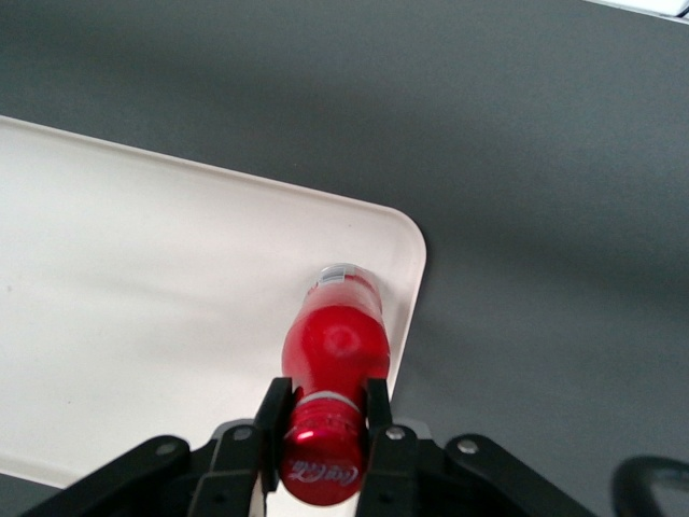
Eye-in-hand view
How far from the camera would you say the bottle is? A rough figure will do.
Approx. 16 cm.
How far away does the tray at pixel (151, 280) sit from the point where this was shot? A rough figure will do.
Approx. 32 cm.
